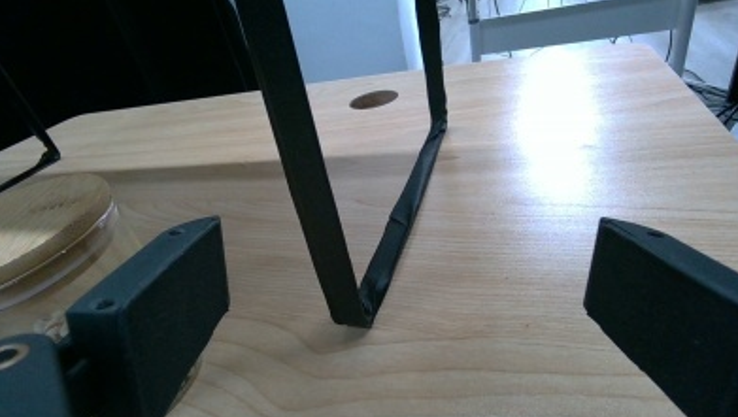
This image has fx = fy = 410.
* **relative depth the surface at column 142, row 66 wrt the surface at column 535, row 204 (millimeters):** 1257
* **the surface at column 142, row 66–the surface at column 463, row 351 distance (millimeters):** 1670
* **farther object (the surface at column 623, row 206 | the surface at column 134, row 182):** surface at column 134, row 182
* **the surface at column 302, row 100 depth (millimeters):** 115
* **camera-to-surface at column 463, row 351 distance (millimeters):** 152
* **d(the surface at column 623, row 206, the surface at column 123, row 368) (millimeters):** 214
* **3D distance between the surface at column 302, row 100 and the surface at column 535, row 204 (millimeters):** 148
* **the surface at column 123, row 368 z-depth (millimeters):** 62
